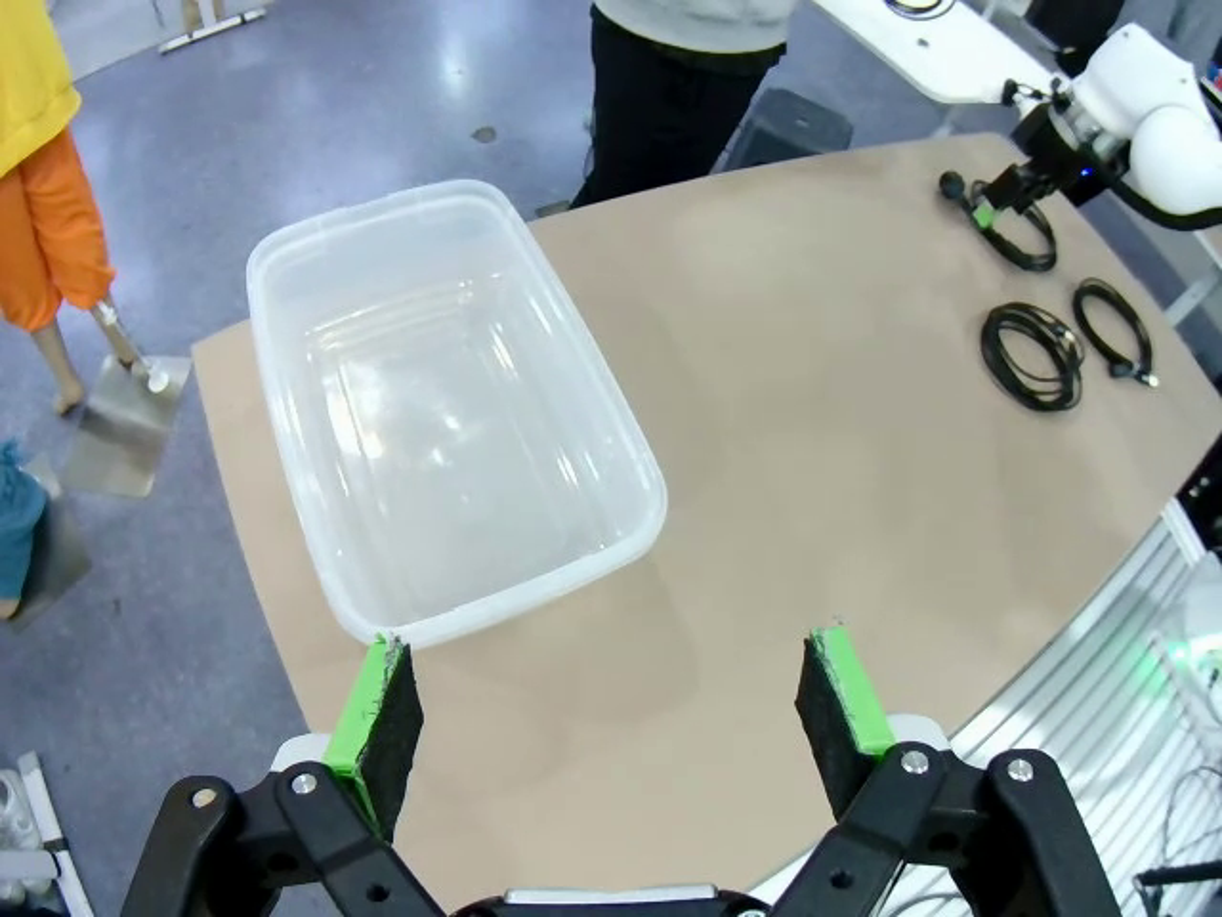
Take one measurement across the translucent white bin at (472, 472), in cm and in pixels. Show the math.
Physical size ≈ 21.2 cm
Opposite edges: (282, 463), (598, 352)
Size in the image = √((598 − 282)² + (463 − 352)²) = 335 px
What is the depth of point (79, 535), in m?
1.268
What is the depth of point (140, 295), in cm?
158.1
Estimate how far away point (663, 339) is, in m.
0.611
